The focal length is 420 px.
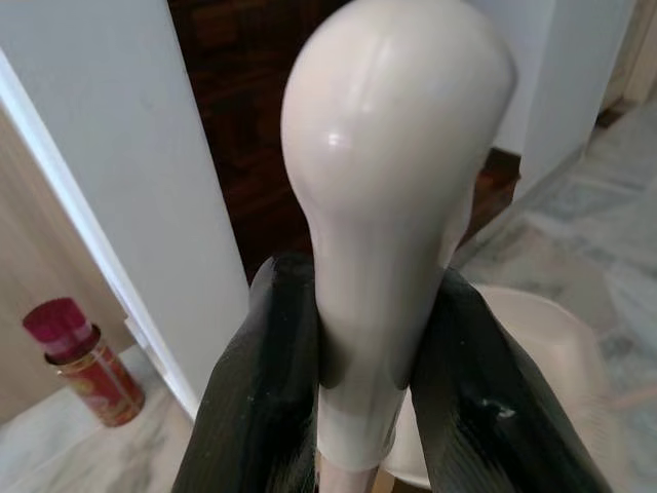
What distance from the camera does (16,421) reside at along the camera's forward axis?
0.959 metres

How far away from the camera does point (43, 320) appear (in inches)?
30.80

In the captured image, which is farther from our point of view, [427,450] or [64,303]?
[64,303]

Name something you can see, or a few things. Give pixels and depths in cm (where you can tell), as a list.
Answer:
- red bottle [82,359]: 80.7 cm
- cream rounded handle [395,185]
- white wall [112,154]: 41.9 cm

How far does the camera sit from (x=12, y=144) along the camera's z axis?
76.1 cm

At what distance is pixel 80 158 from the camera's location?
402mm

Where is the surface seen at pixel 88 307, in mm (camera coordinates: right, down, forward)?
(-579, 143, 977)

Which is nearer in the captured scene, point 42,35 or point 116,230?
point 42,35

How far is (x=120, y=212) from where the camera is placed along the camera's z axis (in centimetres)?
45.2

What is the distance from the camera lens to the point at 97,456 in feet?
2.879

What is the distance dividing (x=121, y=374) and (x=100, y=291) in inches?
8.51

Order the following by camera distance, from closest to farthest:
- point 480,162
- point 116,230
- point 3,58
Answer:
point 480,162, point 3,58, point 116,230

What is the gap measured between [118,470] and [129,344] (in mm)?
329

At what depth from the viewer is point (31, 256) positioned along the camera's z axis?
2.805ft

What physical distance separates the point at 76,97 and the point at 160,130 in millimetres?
83

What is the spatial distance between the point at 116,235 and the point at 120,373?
547 millimetres

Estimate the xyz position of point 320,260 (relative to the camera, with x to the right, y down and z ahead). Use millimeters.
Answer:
(-2, 2, 67)

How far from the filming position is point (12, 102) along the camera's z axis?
367 mm
